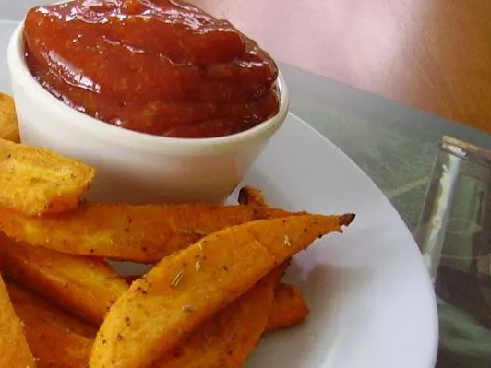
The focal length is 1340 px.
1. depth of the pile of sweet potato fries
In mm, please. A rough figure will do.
approximately 347 millimetres
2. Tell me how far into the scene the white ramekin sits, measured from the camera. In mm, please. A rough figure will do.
approximately 362 millimetres
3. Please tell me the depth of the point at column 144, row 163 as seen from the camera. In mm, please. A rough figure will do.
approximately 366 millimetres
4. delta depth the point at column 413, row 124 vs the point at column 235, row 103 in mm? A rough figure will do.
approximately 120 millimetres
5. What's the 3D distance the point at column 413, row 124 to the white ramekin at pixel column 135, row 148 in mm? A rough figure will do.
approximately 168 millimetres
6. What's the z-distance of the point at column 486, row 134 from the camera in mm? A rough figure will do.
approximately 489 millimetres
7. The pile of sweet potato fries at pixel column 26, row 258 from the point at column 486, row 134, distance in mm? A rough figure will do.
approximately 220 millimetres
